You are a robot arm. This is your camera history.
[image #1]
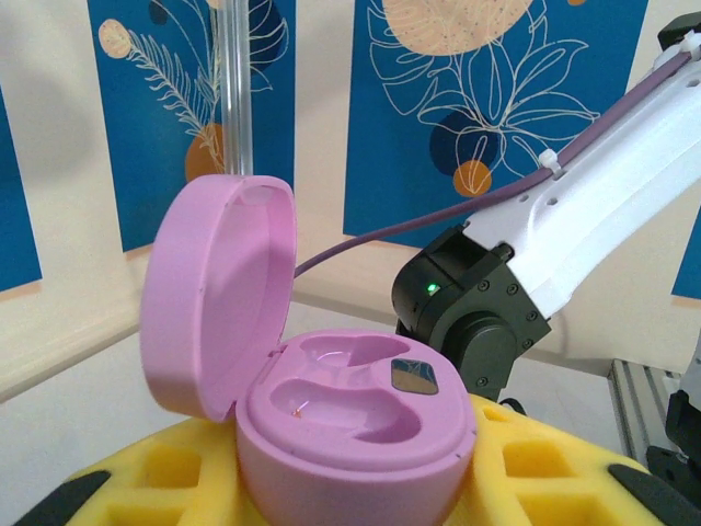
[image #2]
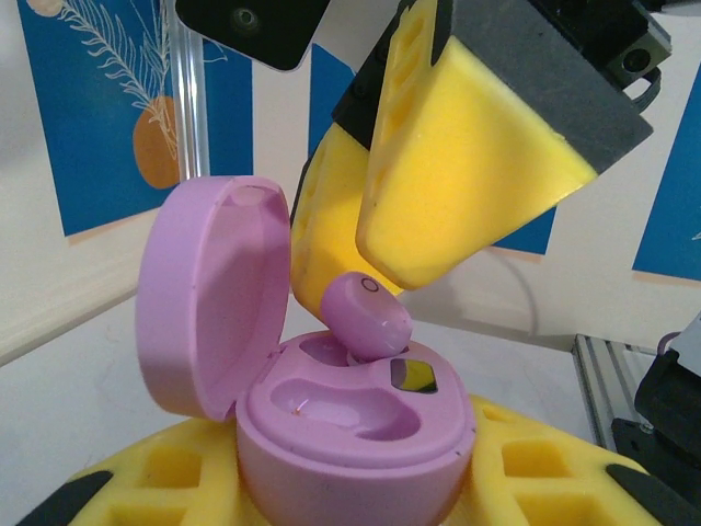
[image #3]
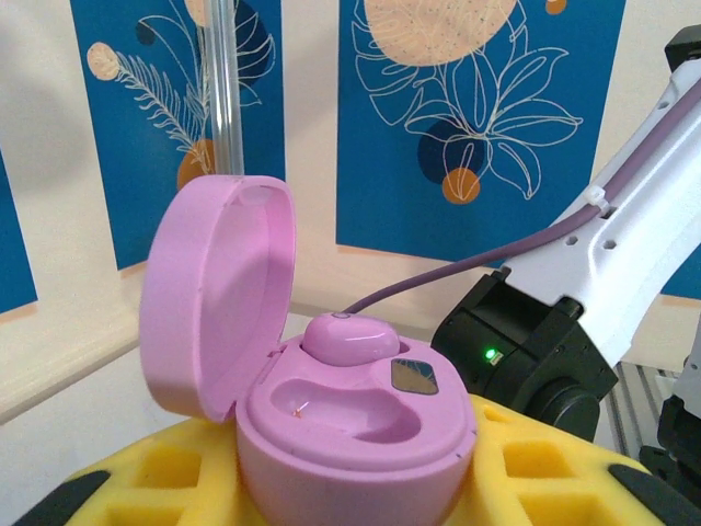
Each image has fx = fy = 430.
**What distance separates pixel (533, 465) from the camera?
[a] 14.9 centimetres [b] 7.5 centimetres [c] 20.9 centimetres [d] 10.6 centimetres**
b

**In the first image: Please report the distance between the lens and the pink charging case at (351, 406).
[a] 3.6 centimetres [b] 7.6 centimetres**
b

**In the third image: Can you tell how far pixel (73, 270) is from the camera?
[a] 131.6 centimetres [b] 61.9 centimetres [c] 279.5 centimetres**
b

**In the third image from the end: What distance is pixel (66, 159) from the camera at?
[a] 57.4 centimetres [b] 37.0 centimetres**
a

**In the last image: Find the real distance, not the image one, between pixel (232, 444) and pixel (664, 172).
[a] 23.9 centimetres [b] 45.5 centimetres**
a

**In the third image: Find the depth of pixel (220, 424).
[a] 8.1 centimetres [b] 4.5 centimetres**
a

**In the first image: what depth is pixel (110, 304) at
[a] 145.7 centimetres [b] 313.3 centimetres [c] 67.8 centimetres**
c

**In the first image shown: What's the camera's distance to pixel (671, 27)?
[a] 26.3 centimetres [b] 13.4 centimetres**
a

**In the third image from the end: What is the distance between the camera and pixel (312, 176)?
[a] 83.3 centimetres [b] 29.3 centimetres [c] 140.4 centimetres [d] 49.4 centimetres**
a

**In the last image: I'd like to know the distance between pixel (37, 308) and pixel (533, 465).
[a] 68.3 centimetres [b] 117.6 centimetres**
a

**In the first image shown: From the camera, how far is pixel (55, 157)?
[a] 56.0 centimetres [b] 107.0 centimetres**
a

